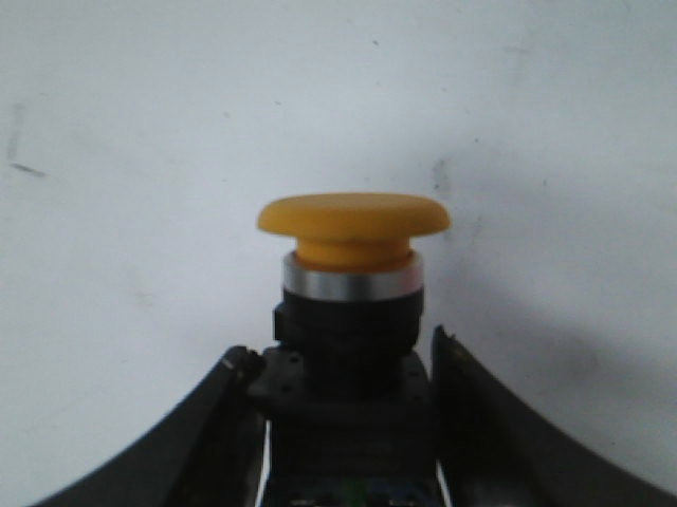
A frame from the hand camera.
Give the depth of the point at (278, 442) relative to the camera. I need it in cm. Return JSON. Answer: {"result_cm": 8.6}
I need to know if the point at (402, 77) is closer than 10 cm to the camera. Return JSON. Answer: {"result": false}
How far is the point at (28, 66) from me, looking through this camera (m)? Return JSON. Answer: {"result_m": 0.221}
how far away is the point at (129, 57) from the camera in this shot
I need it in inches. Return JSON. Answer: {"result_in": 8.4}
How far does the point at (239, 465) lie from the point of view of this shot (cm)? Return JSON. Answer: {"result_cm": 7.1}
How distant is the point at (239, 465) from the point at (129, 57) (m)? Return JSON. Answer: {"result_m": 0.190}
